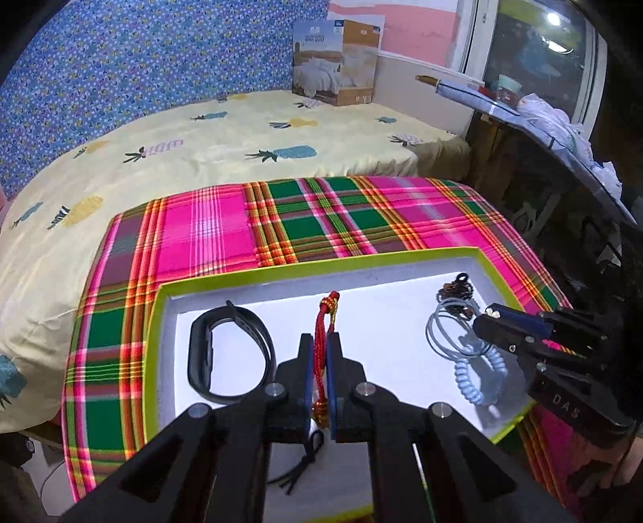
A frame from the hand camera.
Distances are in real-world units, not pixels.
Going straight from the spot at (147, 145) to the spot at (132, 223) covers 616 mm.
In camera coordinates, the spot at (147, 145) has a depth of 580 mm.
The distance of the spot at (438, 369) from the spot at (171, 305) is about 197 mm.
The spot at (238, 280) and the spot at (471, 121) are 1277 mm apart.
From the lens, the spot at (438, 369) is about 157 mm away.
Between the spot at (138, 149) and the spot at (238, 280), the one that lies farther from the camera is the spot at (138, 149).
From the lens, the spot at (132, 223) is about 222 mm away.
